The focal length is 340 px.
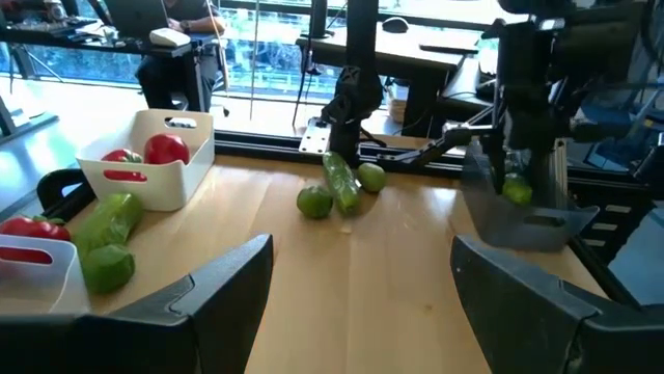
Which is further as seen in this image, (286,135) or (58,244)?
(286,135)

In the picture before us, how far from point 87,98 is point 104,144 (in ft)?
11.29

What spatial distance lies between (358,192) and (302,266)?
0.16m

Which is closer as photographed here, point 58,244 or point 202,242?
point 58,244

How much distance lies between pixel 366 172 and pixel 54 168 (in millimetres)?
2435

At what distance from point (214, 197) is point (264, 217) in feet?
0.31

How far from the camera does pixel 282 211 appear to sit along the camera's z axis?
0.51m

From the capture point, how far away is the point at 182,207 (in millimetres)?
495

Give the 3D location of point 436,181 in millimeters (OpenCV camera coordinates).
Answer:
(188, -17, 625)

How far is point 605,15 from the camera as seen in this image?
0.34 meters

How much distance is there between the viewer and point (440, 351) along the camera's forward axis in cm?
33.9

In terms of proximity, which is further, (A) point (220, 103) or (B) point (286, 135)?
(A) point (220, 103)

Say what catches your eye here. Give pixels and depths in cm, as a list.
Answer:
- white tub (157, 166): 44.2 cm
- grey tub (524, 213): 44.4 cm

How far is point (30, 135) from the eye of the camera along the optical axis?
2.46 m

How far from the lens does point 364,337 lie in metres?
0.35

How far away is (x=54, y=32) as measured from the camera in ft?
5.66

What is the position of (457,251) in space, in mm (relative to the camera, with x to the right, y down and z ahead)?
(37, 18, 101)

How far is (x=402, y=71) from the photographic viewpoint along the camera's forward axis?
87.8 centimetres
